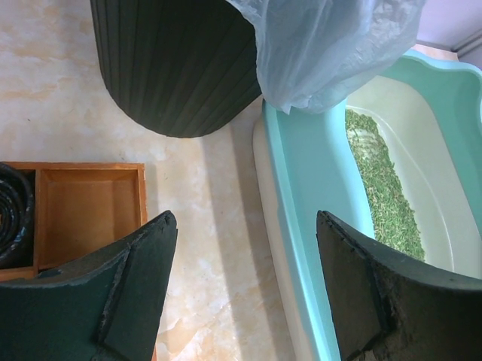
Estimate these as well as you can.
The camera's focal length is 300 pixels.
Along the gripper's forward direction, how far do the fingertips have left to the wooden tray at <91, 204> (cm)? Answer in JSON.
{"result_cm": 9.2}

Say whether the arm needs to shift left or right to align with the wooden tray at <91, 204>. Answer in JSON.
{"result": "left"}

